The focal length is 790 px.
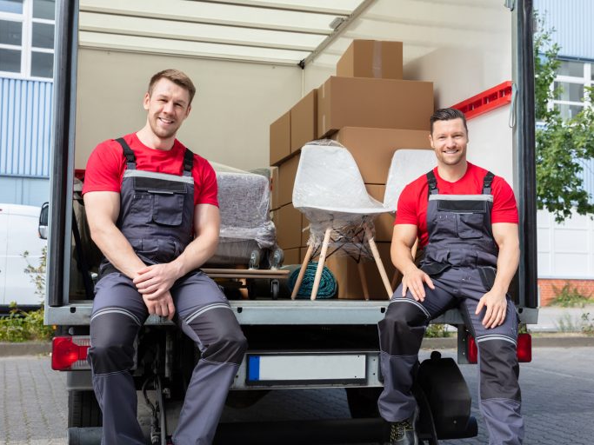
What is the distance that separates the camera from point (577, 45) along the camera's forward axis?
22060mm

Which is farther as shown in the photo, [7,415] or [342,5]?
[342,5]

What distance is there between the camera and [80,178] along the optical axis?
525 cm

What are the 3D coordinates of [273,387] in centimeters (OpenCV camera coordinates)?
(-10, 72, 346)

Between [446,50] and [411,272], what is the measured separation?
1935 mm

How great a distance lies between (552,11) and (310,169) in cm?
1939

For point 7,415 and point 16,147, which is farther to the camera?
point 16,147

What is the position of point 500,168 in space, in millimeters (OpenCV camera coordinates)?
(1111, -297, 4329)

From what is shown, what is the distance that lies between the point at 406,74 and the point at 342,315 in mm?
2632

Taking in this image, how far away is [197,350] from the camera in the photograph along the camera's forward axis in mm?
3516

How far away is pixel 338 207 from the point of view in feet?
15.3

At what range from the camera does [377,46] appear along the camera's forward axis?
18.8 ft

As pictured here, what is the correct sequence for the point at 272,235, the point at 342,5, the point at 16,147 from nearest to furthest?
the point at 272,235 → the point at 342,5 → the point at 16,147

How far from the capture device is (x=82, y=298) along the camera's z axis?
150 inches

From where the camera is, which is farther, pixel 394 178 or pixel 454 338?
pixel 454 338

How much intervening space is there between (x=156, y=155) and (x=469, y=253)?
1.51 meters

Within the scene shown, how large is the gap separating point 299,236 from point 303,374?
227 centimetres

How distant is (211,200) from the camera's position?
12.2ft

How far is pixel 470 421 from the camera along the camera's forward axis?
3.70 meters

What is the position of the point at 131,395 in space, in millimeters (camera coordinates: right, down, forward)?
(-645, 678, 3112)

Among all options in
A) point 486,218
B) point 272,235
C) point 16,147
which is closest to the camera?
point 486,218

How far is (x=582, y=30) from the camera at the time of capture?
22090 millimetres

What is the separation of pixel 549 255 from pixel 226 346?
20225 millimetres
